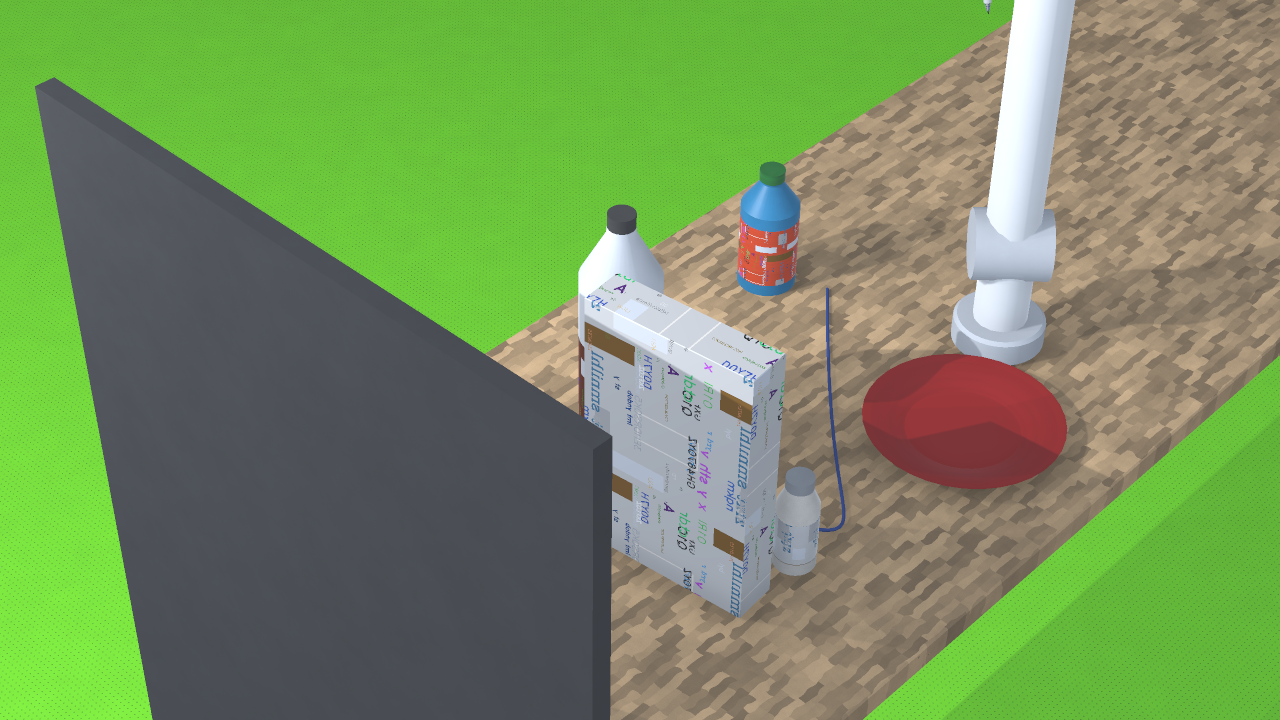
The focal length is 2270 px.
[request] Taking depth into account, what's the distance between the plate at <964, 421> and the bottle at <768, 234>?
[reply] 0.32 m
[request] 5 m — is the plate at <964, 421> closer than that to the camera? (yes/no)
[reply] yes
[request] What's the 3D distance the box at <686, 439> to the surface at <717, 201>?
[reply] 2.21 m
